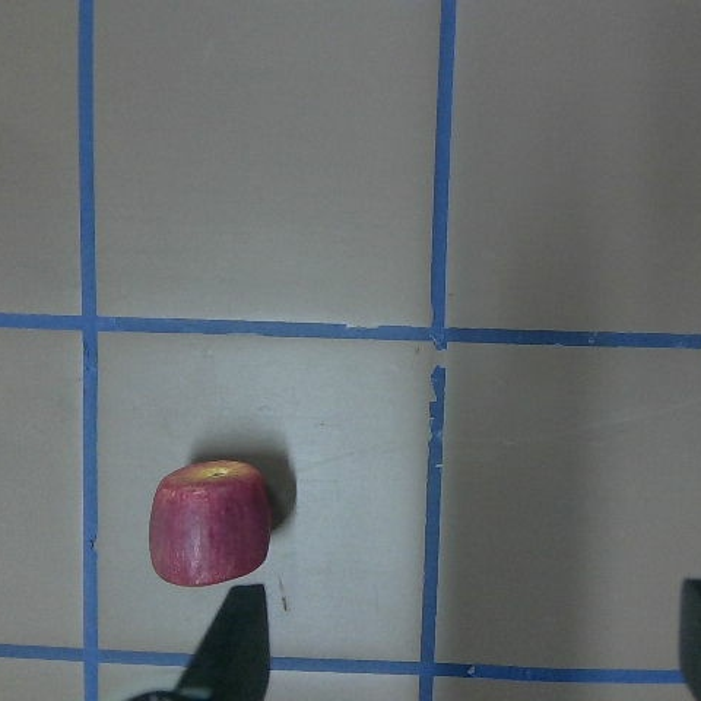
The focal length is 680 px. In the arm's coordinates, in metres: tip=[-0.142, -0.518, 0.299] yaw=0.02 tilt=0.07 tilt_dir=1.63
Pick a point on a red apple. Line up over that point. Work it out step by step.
Red apple: pixel (211, 523)
Spot straight below the gripper: (440, 418)
Error right in the picture ≈ -0.140 m
Error up in the picture ≈ -0.052 m
Picture right, in the arm's axes = (cos(yaw), sin(yaw)) = (cos(0.02), sin(0.02)) = (1.000, 0.020)
Picture up, in the arm's axes = (-sin(yaw), cos(yaw)) = (-0.020, 1.000)
Move = error right · picture right + error up · picture up = -0.140 · (1.000, 0.020) + (-0.052) · (-0.020, 1.000) = (-0.139, -0.055) m
Target = tip + move = (-0.142, -0.518) + (-0.139, -0.055) = (-0.281, -0.573) m
Distance to move = √((-0.139)² + (-0.055)²) = 0.149 m
Lined up already (within 0.02 m)? 0.149 ≥ 0.02, so no
